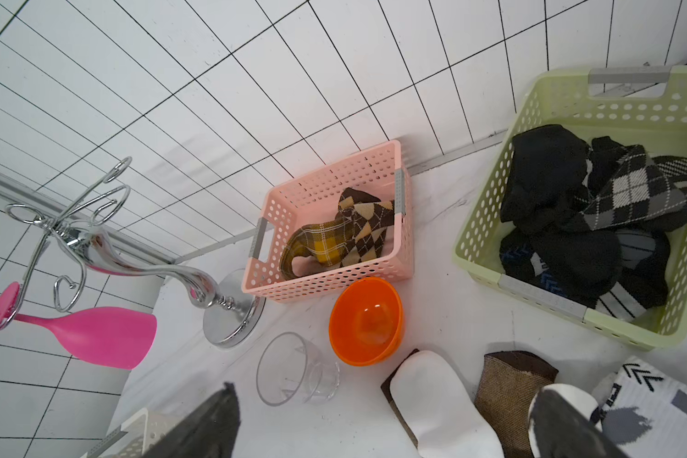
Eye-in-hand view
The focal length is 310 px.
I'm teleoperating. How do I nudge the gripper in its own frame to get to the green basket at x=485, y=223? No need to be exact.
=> 0.13 m to the right, then 0.09 m down, then 0.31 m forward
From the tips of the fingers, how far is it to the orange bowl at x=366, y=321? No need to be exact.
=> approximately 0.36 m
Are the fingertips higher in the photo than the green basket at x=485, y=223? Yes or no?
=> no
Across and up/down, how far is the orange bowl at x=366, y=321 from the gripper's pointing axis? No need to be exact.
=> 0.03 m to the left, then 0.22 m down
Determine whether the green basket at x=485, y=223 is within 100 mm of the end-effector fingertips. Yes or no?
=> no
